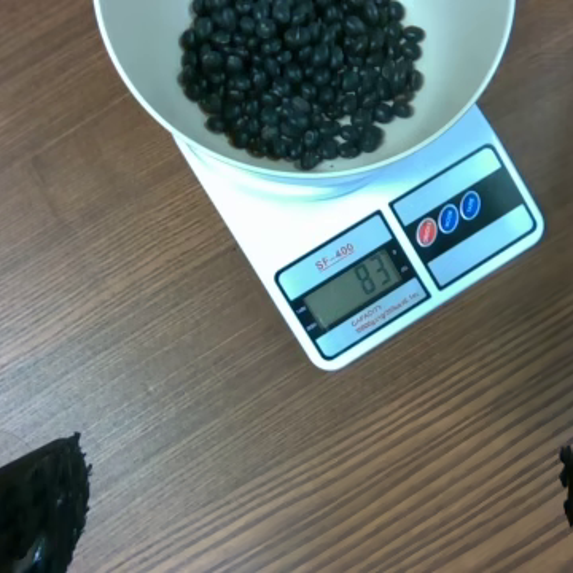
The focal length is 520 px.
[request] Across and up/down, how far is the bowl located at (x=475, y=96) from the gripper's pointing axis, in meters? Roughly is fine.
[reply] 0.05 meters right, 0.05 meters up
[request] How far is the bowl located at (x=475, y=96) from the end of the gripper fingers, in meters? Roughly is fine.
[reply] approx. 0.16 meters
